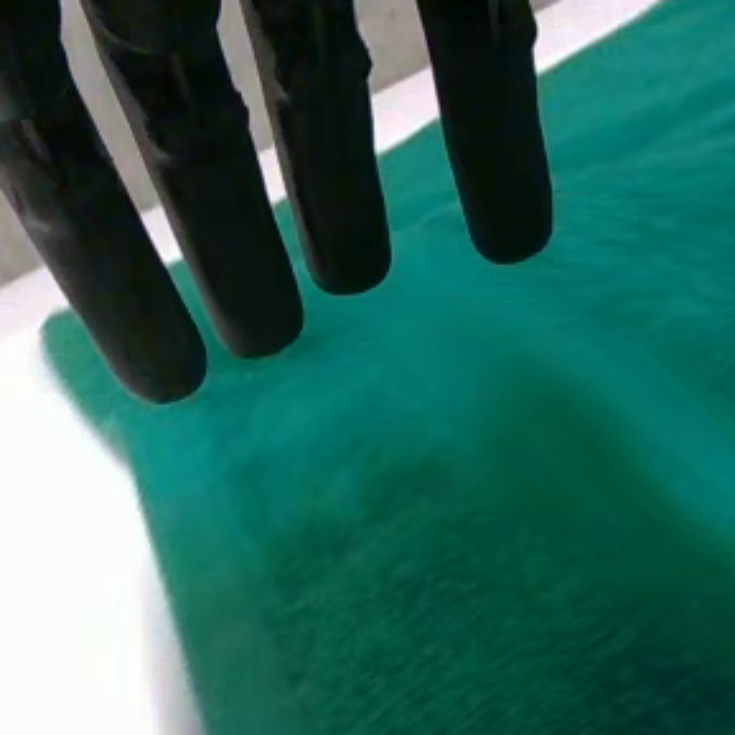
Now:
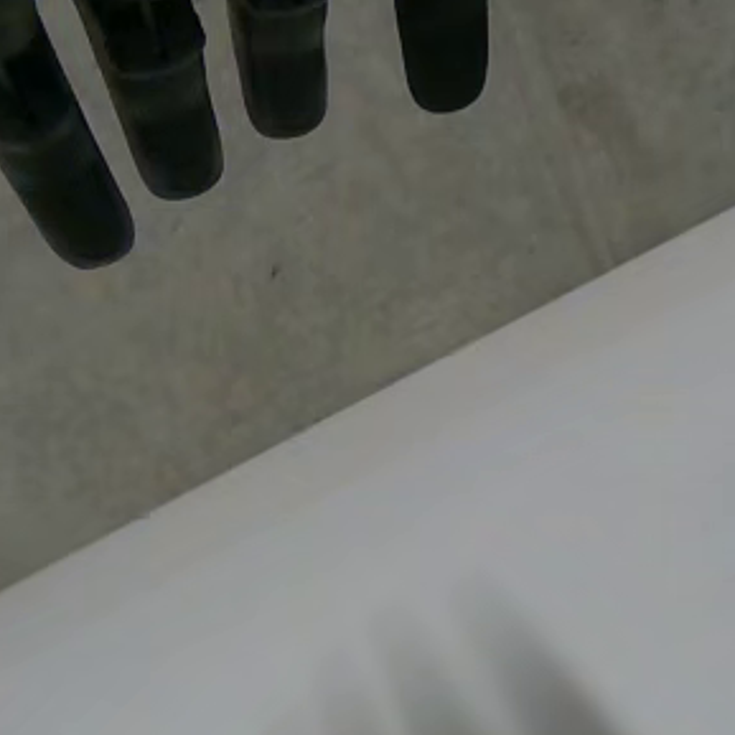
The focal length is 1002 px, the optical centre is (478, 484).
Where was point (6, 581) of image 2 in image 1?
out of view
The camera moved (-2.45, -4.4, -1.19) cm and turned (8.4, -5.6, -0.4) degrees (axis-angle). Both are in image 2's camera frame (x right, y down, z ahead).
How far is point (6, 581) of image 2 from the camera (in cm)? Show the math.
Match in image 1: out of view, so can't triangulate
Depth by eye ≈ 64.7 cm
